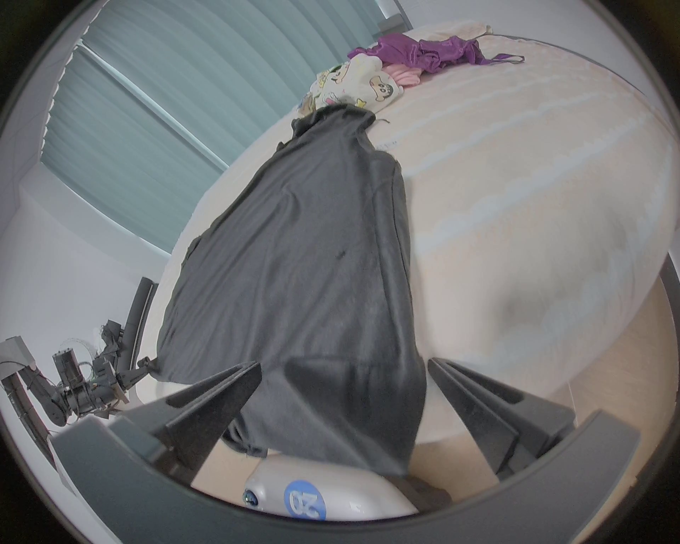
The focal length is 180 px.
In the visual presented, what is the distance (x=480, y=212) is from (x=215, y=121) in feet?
6.060

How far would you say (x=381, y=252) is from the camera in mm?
112

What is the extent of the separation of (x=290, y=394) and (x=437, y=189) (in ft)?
0.599

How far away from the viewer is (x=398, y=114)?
205 millimetres

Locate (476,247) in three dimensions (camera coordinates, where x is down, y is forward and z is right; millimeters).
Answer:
(-15, 92, 81)

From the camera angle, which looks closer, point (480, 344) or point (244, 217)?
point (480, 344)

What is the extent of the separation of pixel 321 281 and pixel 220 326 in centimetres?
15.3

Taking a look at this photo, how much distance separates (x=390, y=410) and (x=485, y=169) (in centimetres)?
17.3

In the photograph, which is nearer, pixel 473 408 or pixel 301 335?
pixel 473 408

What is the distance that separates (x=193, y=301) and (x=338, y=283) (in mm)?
317

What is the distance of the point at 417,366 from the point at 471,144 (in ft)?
0.604

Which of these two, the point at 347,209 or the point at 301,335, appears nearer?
the point at 301,335

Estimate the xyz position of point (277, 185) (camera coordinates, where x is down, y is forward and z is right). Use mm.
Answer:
(-148, 284, -105)

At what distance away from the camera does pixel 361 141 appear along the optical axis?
20.9 cm

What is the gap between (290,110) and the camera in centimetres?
113.1

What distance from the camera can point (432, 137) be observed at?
150mm

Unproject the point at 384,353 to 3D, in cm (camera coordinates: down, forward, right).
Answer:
(4.3, 9.3, 2.4)

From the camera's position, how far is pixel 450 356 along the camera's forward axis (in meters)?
0.079

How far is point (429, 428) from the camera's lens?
70 mm

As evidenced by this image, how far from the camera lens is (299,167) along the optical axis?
273mm

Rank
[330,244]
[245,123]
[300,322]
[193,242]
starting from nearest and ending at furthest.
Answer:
[300,322], [330,244], [193,242], [245,123]

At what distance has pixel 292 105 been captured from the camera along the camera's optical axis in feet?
3.602

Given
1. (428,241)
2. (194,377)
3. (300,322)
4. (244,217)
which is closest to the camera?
(428,241)
